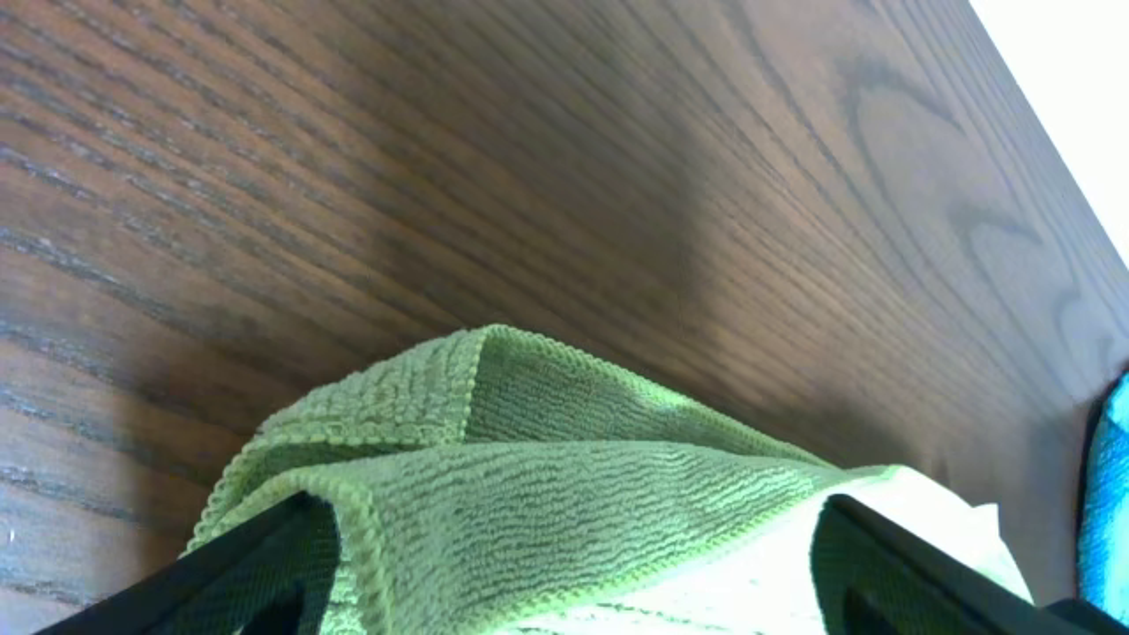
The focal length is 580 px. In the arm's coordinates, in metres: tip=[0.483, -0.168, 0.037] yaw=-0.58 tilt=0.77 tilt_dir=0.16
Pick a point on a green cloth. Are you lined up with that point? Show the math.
Green cloth: pixel (554, 500)
Going straight down, the gripper lands at: (520, 501)
Error right in the picture ≈ 0.009 m
Error up in the picture ≈ -0.001 m
Picture right, in the arm's axes = (cos(yaw), sin(yaw)) = (cos(-0.58), sin(-0.58)) = (0.836, -0.548)
Picture up, in the arm's axes = (-sin(yaw), cos(yaw)) = (0.548, 0.836)
Move = error right × picture right + error up × picture up = 0.009 × (0.836, -0.548) + (-0.001) × (0.548, 0.836) = (0.007, -0.006) m
New position = tip + move = (0.483, -0.168) + (0.007, -0.006) = (0.490, -0.174) m
Distance to move = √(0.007² + (-0.006)²) = 0.009 m
Lined up (within 0.02 m)? 0.009 < 0.02, so yes
